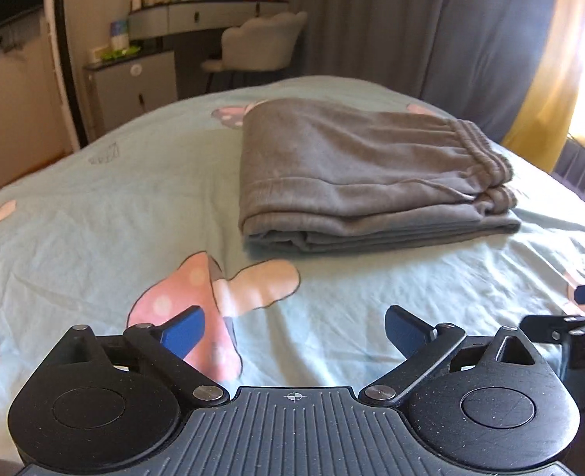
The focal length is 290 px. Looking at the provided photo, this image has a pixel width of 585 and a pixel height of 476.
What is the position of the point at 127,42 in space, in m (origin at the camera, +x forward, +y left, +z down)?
(1.108, 0.885, -1.043)

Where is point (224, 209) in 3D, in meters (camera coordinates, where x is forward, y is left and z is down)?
(0.273, 0.064, -0.027)

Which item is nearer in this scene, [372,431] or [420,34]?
[372,431]

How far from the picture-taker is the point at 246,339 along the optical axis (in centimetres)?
18.2

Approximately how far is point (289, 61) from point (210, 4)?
569 millimetres

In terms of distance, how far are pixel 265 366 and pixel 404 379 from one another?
121 millimetres

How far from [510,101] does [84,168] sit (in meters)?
1.503

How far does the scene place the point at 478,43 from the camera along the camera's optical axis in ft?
2.892

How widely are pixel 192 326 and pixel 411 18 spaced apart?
5.045 feet

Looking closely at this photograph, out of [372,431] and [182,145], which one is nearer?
[372,431]

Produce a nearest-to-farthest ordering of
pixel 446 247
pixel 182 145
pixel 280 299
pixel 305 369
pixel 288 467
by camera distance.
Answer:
pixel 288 467 → pixel 305 369 → pixel 280 299 → pixel 446 247 → pixel 182 145

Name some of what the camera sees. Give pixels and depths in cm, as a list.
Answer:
- grey cabinet (133, 85): 106.2 cm
- light blue bed sheet (98, 198): 28.0 cm
- chair (262, 46): 121.0 cm
- grey pants (355, 175): 21.8 cm

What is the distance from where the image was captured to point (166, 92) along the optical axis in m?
1.206

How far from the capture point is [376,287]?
0.217 m

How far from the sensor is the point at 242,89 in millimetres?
548

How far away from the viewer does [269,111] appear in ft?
0.876

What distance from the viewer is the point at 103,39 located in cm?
103.9

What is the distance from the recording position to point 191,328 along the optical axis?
0.359 feet
